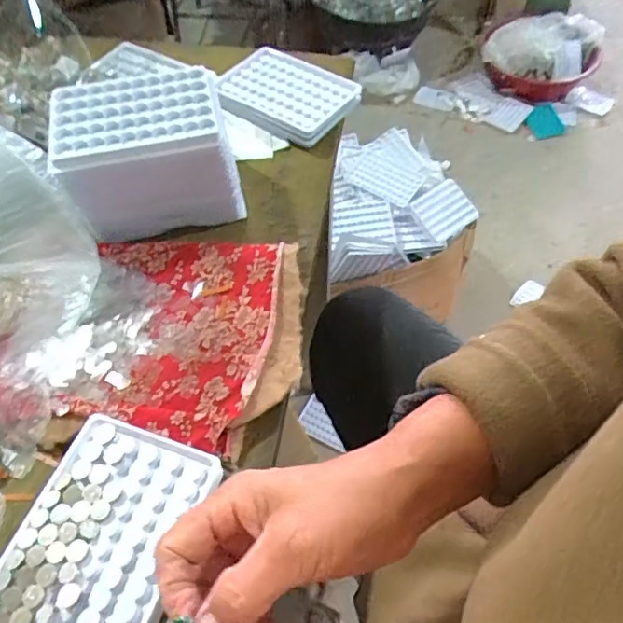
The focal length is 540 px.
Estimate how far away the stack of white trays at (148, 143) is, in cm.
44.8
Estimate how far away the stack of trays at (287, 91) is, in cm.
55.8
